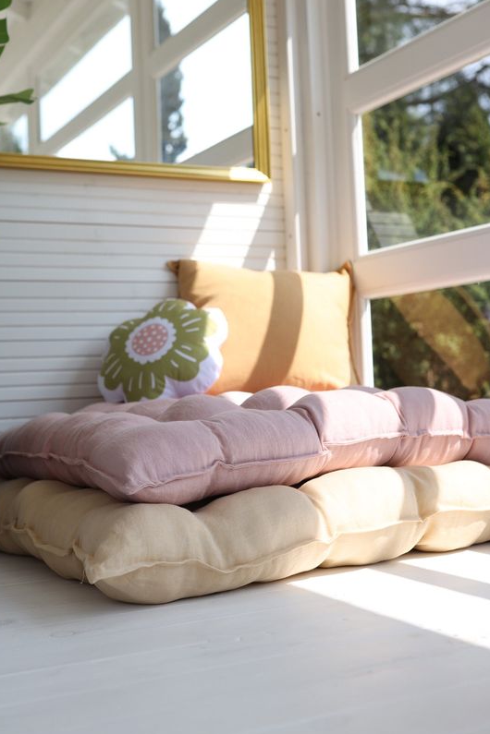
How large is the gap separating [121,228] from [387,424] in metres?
1.46

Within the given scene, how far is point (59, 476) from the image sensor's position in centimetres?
209

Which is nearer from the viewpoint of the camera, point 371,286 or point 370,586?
point 370,586

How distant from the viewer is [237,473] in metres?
1.82

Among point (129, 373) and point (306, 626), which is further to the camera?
point (129, 373)

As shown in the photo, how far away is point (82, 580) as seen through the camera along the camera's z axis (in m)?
1.77

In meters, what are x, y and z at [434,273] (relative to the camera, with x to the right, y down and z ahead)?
(0.57, -0.28, 2.89)

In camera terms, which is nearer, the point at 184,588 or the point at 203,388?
the point at 184,588

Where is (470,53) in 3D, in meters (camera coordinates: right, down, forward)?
(0.64, -0.89, 2.70)

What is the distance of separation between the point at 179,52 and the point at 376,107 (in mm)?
691

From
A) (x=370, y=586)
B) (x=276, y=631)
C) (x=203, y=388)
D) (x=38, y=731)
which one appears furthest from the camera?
(x=203, y=388)

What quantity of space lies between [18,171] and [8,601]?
5.49 ft

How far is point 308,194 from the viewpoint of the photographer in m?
3.40

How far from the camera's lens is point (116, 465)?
67.5 inches

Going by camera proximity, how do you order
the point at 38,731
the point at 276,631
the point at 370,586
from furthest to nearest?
1. the point at 370,586
2. the point at 276,631
3. the point at 38,731

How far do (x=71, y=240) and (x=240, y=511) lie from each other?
5.27 feet

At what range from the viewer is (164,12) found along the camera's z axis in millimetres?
3194

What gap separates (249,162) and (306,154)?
0.22m

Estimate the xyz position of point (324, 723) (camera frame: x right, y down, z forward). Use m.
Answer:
(0.09, 0.38, 1.05)

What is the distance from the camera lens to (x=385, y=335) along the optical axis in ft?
10.4

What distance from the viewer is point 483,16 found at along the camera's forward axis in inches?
104

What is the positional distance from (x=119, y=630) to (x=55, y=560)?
0.40 meters

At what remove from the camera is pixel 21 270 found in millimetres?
3018
